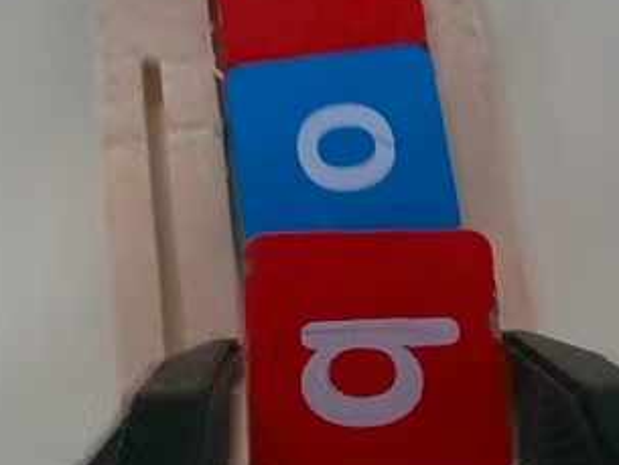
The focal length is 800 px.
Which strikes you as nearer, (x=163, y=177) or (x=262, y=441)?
(x=262, y=441)

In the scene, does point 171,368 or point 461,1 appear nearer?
point 171,368

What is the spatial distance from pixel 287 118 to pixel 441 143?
2.3cm

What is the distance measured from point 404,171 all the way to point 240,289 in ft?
0.096

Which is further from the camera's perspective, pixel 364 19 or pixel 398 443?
pixel 364 19

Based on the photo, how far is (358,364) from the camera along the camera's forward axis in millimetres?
99

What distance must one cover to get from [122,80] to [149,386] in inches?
2.77

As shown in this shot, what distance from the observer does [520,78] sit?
13.8cm

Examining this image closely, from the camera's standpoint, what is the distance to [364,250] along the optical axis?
104 mm

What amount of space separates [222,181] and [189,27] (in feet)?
0.098

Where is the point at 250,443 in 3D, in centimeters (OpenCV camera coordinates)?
(-0.7, 2.6, 9.8)

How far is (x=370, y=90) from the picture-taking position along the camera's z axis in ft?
0.405

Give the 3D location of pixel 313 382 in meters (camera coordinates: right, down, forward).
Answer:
(0.000, 0.019, 0.099)

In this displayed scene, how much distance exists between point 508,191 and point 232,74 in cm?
4.7

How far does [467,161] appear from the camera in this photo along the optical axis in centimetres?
12.6

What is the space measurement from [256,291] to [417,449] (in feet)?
0.093

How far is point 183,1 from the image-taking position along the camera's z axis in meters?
0.141

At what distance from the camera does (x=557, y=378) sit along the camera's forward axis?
0.082 metres

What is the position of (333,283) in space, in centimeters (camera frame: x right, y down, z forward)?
(0.3, 0.7, 10.2)

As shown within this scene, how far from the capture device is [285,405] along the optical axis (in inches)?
3.87

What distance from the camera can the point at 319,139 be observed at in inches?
4.57
